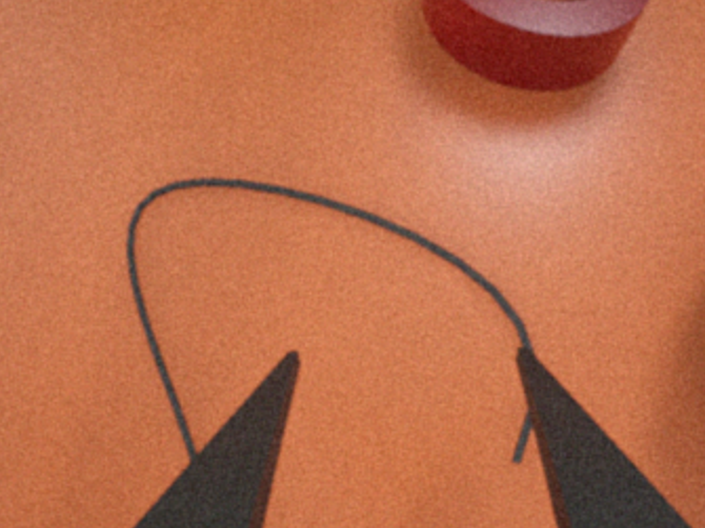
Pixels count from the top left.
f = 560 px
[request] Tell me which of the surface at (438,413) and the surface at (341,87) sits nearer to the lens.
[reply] surface at (438,413)
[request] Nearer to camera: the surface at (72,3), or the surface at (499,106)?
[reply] surface at (499,106)
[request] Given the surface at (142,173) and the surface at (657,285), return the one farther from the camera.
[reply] surface at (142,173)
